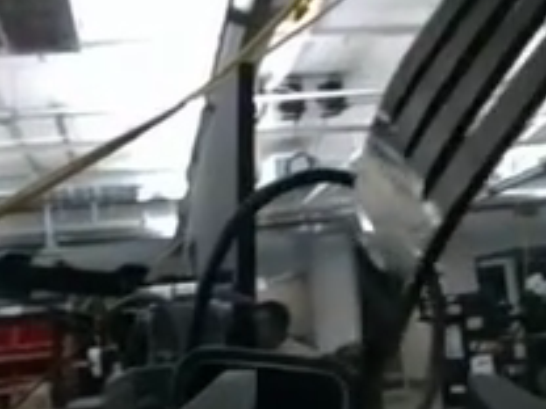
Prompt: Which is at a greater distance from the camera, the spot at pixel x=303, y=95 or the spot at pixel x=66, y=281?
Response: spot at pixel x=303, y=95

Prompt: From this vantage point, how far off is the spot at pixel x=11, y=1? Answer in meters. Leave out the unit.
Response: 3.45

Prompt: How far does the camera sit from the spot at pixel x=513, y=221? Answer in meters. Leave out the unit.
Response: 5.34

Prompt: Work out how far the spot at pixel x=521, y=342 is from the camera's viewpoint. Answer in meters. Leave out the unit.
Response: 5.17

